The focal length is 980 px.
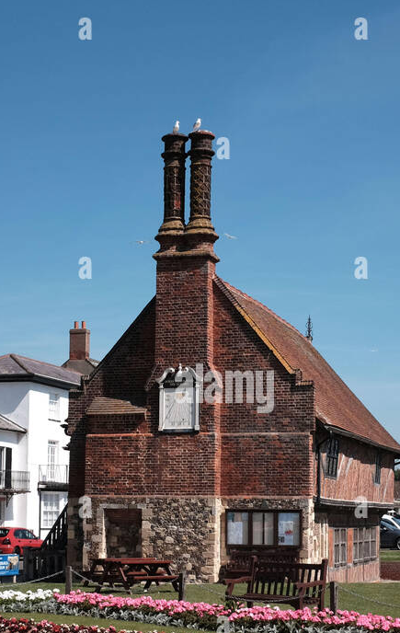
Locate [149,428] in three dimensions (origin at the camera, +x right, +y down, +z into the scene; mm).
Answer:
(-1472, 3249, 28406)

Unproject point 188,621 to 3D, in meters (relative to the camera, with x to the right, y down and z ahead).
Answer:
(-0.22, 5.42, 17.02)

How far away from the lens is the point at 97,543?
28.2m

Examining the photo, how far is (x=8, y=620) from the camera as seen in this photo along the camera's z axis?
659 inches

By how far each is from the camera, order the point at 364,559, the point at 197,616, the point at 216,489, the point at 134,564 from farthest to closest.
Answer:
the point at 364,559, the point at 216,489, the point at 134,564, the point at 197,616

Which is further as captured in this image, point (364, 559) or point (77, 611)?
point (364, 559)

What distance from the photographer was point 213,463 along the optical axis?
27469 millimetres

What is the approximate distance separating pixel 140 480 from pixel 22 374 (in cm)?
2776

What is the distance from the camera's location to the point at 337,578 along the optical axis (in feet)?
99.7

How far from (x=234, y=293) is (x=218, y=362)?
2528mm

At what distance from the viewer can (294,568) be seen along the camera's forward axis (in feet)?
66.0

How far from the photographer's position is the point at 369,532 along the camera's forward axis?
35.1 meters

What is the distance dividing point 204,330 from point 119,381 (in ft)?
10.9

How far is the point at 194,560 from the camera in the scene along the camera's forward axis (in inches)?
1066

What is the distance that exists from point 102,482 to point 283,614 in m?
12.8

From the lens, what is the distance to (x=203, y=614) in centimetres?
1720

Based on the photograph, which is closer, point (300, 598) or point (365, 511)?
point (300, 598)

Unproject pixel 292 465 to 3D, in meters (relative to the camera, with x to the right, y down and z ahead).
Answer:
(2.57, 4.11, 26.92)

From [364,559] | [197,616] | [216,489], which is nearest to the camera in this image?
[197,616]

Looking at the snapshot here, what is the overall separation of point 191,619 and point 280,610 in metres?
1.60

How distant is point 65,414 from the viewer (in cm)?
5940

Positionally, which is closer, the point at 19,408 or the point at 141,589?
the point at 141,589

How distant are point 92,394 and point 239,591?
8.35m
